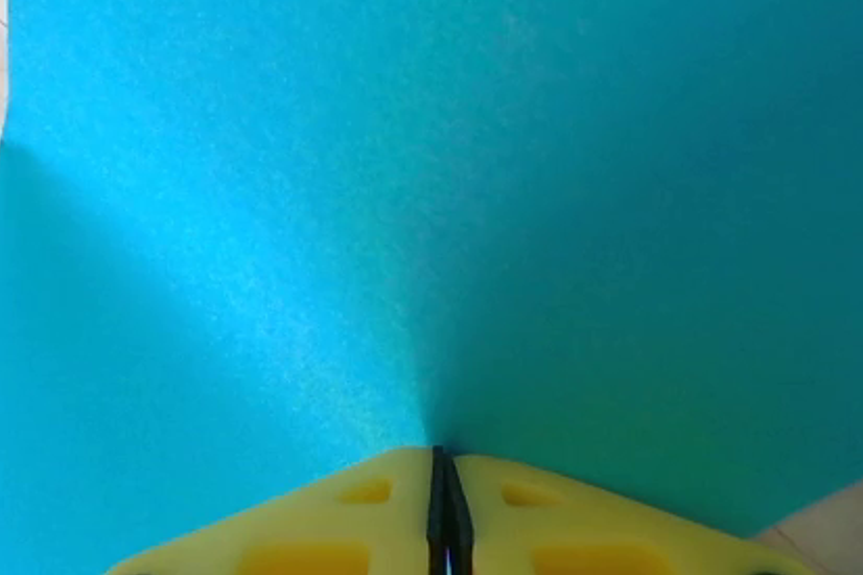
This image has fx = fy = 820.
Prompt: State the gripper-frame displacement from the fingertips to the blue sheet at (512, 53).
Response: 0.004 m right; 0.054 m up; 0.009 m back.

